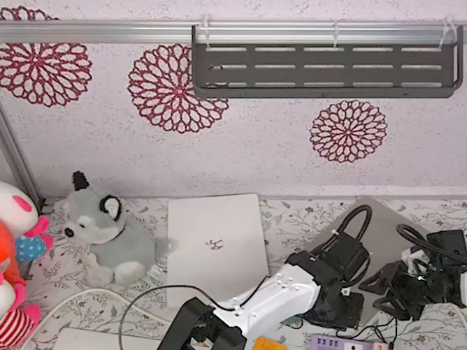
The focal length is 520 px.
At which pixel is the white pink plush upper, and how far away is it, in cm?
(4, 202), 95.6 cm
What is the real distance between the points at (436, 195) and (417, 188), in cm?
4.9
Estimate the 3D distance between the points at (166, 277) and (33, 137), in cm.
43.1
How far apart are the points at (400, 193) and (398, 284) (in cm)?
39.9
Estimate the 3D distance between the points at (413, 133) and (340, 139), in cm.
15.9
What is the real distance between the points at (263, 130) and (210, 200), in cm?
22.0
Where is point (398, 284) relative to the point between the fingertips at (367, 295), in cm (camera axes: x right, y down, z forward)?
3.5, -2.7, -9.7
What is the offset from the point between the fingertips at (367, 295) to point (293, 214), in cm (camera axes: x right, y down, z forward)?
-13.6, -17.1, 17.8
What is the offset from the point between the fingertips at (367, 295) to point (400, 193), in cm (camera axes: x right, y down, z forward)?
12.9, -22.6, 23.6
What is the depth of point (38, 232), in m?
1.033
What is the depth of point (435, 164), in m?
1.218
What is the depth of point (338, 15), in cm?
94.2
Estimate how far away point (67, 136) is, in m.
1.134
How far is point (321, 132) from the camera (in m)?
1.151
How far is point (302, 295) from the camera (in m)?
0.722
